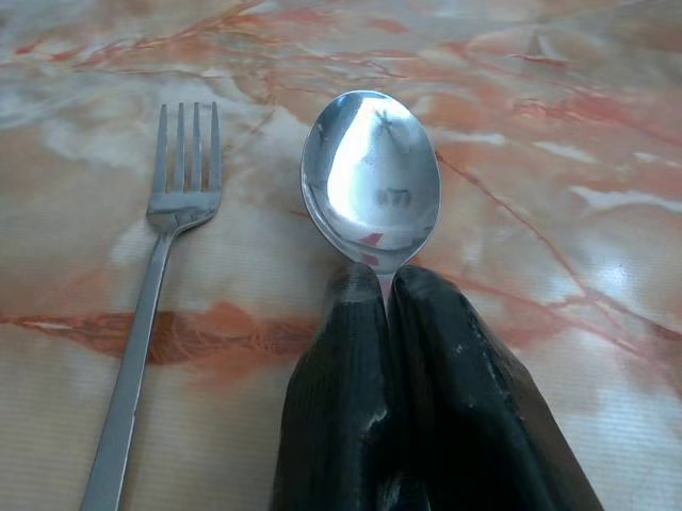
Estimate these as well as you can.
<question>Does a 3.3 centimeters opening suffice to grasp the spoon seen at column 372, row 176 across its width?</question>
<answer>No</answer>
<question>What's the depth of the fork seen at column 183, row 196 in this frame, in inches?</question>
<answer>5.6 inches</answer>
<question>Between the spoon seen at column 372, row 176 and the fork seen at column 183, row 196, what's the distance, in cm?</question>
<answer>6.4 centimeters</answer>
